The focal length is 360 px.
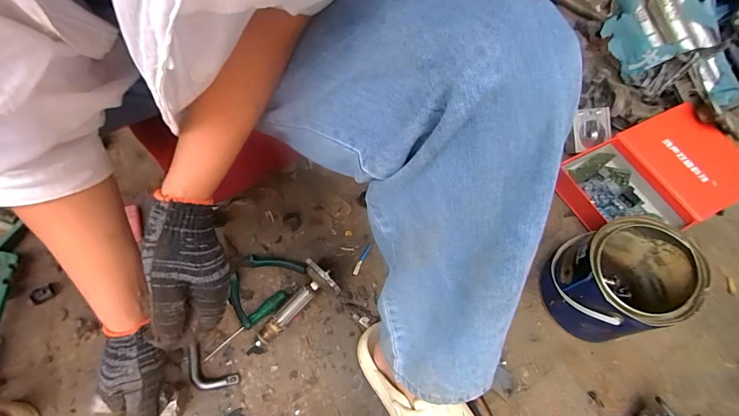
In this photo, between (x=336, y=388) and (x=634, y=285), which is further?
(x=634, y=285)

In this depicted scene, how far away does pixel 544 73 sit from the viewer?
0.695 ft

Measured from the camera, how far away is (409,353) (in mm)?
421

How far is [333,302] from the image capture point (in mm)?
600

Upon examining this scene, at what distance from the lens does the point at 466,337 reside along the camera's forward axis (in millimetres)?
337

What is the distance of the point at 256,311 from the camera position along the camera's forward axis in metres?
0.56

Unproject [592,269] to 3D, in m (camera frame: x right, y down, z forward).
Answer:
(0.295, 0.081, 0.479)

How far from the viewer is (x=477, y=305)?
31.5 centimetres

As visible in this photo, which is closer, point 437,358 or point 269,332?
point 437,358

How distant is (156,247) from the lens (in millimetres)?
291

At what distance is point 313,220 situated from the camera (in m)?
0.68

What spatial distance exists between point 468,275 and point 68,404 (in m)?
0.57

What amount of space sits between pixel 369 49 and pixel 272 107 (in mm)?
130

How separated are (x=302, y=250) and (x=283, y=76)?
0.37m

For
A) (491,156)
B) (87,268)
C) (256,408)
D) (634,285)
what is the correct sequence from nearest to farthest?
1. (491,156)
2. (87,268)
3. (256,408)
4. (634,285)

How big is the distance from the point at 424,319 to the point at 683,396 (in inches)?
17.28

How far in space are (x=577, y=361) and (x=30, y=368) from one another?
81.1 cm

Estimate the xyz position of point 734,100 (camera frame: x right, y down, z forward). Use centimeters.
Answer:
(81.4, -24.0, 80.7)

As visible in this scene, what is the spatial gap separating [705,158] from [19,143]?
3.236ft

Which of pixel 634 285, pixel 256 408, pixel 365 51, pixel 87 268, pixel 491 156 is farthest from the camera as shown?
pixel 634 285

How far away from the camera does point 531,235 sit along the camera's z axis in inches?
10.35

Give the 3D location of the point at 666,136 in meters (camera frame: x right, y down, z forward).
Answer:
(0.623, -0.150, 0.759)

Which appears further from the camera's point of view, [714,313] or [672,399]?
[714,313]
